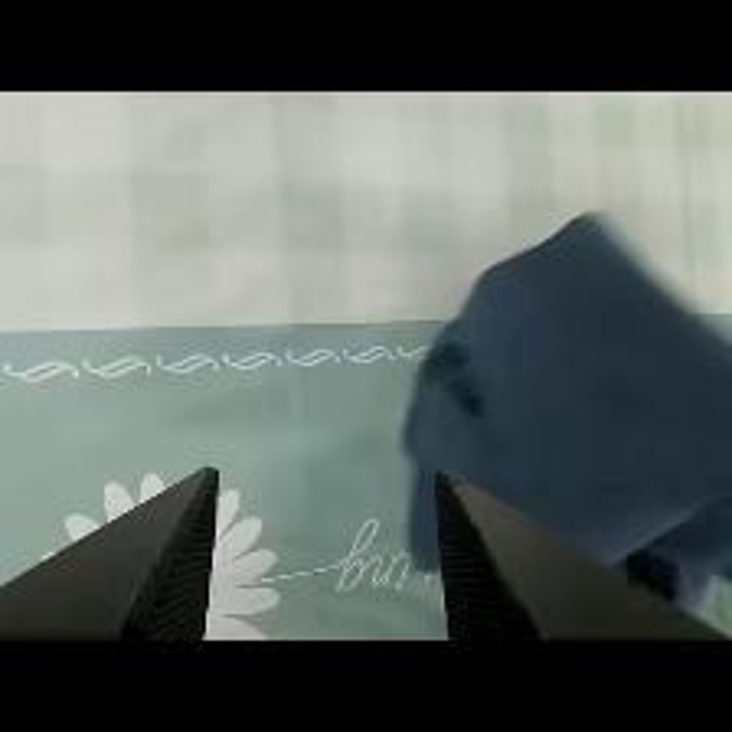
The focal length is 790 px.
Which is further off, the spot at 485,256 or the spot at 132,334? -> The spot at 485,256
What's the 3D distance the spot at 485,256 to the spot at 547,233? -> Around 2.1 inches
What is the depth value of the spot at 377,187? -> Around 17.7 inches
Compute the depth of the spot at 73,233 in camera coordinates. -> Around 14.7 inches
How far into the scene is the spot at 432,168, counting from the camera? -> Around 18.4 inches
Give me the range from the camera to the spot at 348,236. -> Around 17.3 inches
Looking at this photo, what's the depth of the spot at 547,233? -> Around 19.9 inches
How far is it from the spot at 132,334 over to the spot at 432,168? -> Around 8.1 inches
